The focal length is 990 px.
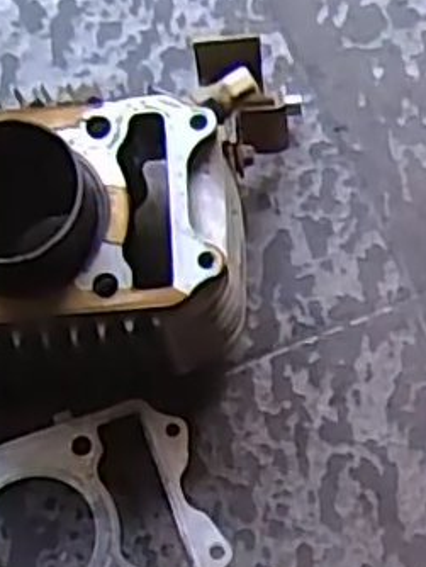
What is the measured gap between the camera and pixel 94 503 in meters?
0.423

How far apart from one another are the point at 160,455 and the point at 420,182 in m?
0.179

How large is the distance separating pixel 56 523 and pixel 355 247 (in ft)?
0.607

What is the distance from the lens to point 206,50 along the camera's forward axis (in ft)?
1.495

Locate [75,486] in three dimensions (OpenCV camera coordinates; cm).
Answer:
(-6.0, 8.8, 42.7)

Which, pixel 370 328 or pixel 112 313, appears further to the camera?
pixel 370 328

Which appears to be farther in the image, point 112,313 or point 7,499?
point 7,499

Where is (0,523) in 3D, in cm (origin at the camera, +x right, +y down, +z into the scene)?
(-9.1, 10.3, 42.2)

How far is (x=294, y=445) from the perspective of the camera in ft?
1.411

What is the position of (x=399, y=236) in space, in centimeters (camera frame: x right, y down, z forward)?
(8.7, -2.1, 46.5)

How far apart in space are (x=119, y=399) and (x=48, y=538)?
6.8 cm

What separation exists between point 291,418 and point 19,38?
0.772ft

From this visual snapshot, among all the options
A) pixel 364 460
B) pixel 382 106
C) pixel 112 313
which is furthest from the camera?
pixel 382 106

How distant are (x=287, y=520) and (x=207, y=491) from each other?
0.121 ft

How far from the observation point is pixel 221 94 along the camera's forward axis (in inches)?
17.43

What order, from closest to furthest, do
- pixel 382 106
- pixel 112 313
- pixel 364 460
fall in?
pixel 112 313 → pixel 364 460 → pixel 382 106

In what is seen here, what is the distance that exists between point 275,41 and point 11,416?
22.5 centimetres

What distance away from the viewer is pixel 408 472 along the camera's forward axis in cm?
42.4

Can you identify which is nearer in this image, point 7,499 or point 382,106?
point 7,499

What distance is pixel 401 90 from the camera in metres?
0.495

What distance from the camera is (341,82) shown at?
1.632ft

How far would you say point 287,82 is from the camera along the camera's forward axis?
1.637 feet

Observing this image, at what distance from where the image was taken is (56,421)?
1.440ft
